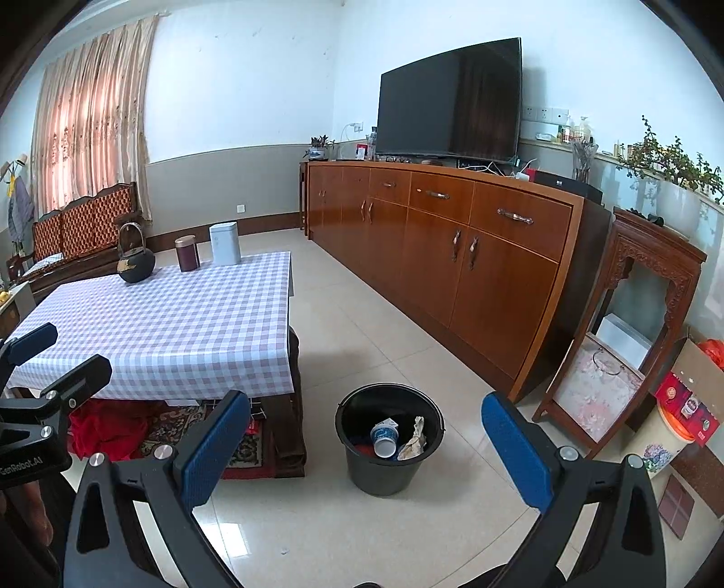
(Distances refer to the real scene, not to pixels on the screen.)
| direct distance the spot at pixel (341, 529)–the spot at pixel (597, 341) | 974 millimetres |
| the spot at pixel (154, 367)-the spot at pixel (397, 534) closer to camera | The spot at pixel (154, 367) |
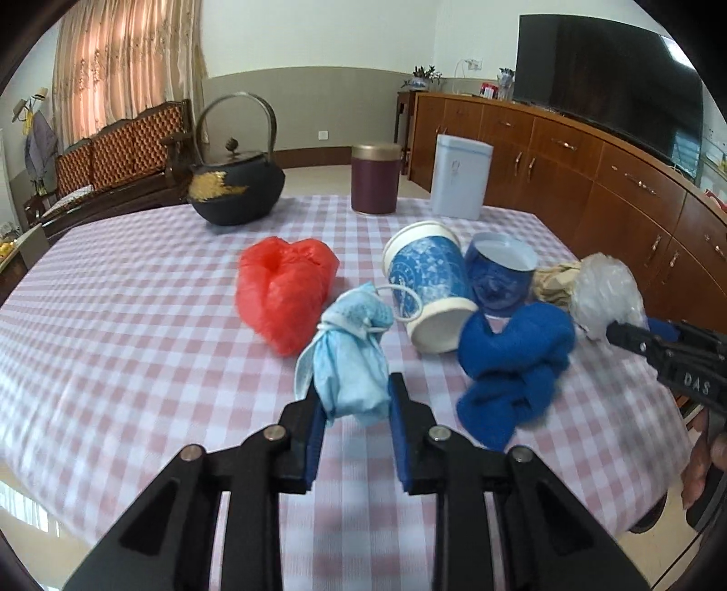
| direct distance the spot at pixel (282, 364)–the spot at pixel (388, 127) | 2697 millimetres |
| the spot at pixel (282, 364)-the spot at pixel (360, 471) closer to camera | The spot at pixel (360, 471) |
